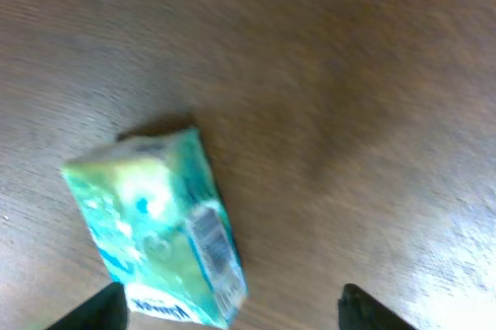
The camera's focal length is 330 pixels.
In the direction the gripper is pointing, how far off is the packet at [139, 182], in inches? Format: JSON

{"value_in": 0.9}

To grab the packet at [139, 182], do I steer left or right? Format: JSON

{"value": "left"}

